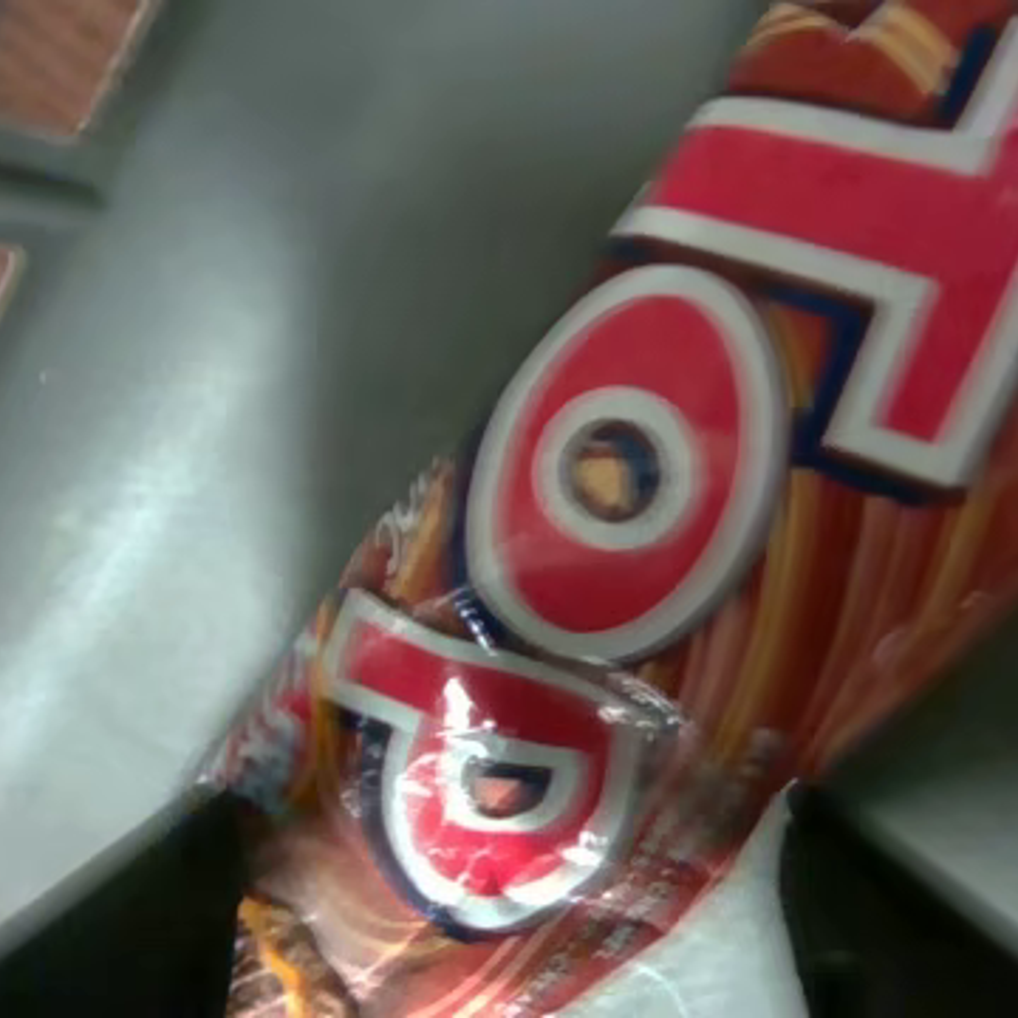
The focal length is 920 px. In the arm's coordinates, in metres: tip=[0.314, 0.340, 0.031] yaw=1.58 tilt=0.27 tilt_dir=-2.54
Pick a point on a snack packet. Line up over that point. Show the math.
Snack packet: pixel (1010, 227)
Going straight down, the gripper lands at: (494, 834)
Error right in the picture ≈ 0.039 m
Error up in the picture ≈ 0.061 m
Picture right, in the arm's axes = (cos(yaw), sin(yaw)) = (cos(1.58), sin(1.58)) = (-0.009, 1.000)
Picture up, in the arm's axes = (-sin(yaw), cos(yaw)) = (-1.000, -0.009)
Move = error right × picture right + error up × picture up = 0.039 × (-0.009, 1.000) + 0.061 × (-1.000, -0.009) = (-0.061, 0.038) m
Goal = tip + move = (0.314, 0.340) + (-0.061, 0.038) = (0.253, 0.378) m
Length of the move = √((-0.061)² + 0.038²) = 0.072 m
Already lined up (within 0.02 m)? 0.072 ≥ 0.02, so no
